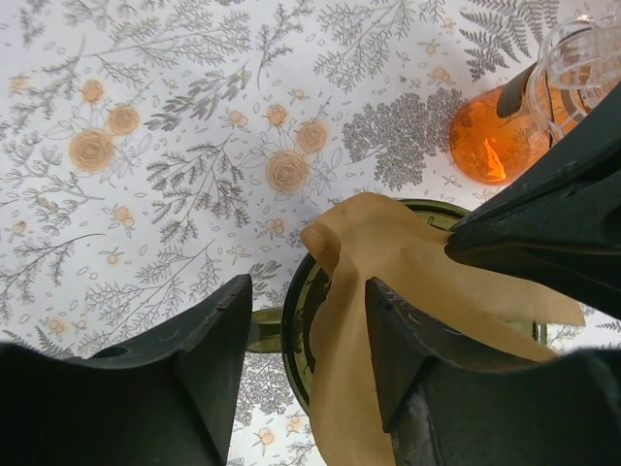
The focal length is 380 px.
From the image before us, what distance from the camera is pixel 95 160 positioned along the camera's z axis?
34.8 centimetres

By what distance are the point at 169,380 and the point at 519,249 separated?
9.4 centimetres

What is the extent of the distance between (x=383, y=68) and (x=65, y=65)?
30.1 centimetres

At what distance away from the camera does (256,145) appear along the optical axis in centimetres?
35.6

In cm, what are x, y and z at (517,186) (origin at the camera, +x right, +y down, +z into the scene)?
(5.7, -1.4, 10.4)

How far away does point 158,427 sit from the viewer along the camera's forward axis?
62mm

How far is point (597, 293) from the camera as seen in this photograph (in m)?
0.109

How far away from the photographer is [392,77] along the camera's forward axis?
366mm

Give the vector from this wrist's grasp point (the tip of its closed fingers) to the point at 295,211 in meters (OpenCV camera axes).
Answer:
(-0.013, -0.043, 0.207)

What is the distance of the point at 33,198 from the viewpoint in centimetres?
34.4

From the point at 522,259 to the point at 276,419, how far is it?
30.2 centimetres

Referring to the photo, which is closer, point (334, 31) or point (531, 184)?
point (531, 184)

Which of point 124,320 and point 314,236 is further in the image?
point 124,320

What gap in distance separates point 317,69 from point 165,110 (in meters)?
0.149

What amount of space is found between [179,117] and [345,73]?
6.44 inches

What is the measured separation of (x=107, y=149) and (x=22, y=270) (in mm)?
133

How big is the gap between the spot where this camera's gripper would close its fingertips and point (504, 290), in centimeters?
8.2

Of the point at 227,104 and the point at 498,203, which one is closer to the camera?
the point at 498,203

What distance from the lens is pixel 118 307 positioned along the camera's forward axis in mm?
344

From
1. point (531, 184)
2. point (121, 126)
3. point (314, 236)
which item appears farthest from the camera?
point (121, 126)

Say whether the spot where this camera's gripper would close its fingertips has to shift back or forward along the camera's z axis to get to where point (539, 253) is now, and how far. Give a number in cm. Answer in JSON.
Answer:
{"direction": "back", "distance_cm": 4.6}

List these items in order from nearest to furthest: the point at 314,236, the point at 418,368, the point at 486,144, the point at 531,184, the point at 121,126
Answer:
the point at 418,368 → the point at 531,184 → the point at 314,236 → the point at 486,144 → the point at 121,126

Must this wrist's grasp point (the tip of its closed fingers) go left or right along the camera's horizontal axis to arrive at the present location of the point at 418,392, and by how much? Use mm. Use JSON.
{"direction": "right", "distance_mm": 24}

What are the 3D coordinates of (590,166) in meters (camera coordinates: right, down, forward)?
(0.059, -0.015, 0.079)

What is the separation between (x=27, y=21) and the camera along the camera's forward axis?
350mm

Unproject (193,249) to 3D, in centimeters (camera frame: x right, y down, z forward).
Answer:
(-10.9, 1.2, 35.0)

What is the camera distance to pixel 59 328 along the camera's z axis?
13.42 inches
